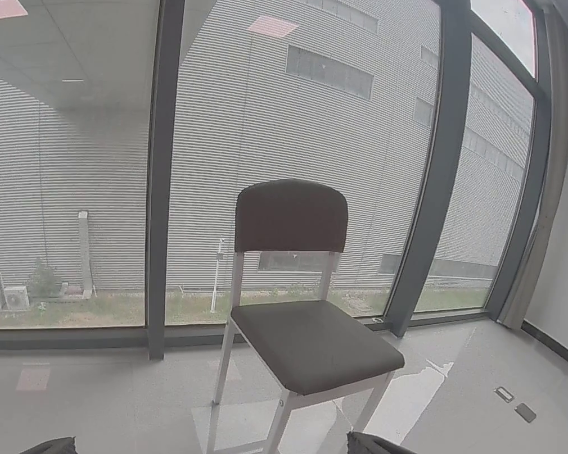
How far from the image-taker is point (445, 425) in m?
1.055

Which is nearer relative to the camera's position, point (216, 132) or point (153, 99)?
point (153, 99)

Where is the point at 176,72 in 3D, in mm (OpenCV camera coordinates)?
(-318, -527, 893)

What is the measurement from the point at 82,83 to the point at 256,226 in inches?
30.84

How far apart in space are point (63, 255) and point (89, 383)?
527 mm

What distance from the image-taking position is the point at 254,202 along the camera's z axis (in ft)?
2.611

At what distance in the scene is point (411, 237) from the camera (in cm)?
178.9

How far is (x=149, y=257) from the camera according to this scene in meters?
0.966

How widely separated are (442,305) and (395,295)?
0.685m

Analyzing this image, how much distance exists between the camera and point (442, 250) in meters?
1.995

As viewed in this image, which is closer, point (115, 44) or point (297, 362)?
point (297, 362)

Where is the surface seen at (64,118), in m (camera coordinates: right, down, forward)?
(-0.738, -0.438, 0.845)

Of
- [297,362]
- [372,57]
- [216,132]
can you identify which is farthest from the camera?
[372,57]

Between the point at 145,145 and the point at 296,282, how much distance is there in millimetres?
962

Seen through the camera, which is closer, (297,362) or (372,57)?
(297,362)

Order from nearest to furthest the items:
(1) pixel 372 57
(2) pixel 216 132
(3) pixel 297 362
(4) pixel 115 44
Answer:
(3) pixel 297 362
(4) pixel 115 44
(2) pixel 216 132
(1) pixel 372 57

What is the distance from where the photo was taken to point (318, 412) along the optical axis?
100.2cm

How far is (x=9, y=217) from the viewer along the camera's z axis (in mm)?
795

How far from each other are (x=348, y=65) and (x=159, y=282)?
1.292 m

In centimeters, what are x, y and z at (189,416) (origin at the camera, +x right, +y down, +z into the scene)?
(-30.0, 64.5, 81.7)

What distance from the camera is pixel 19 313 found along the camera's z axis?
85.8cm

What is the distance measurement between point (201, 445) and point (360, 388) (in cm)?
52.7

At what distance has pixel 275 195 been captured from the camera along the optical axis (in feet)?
2.709
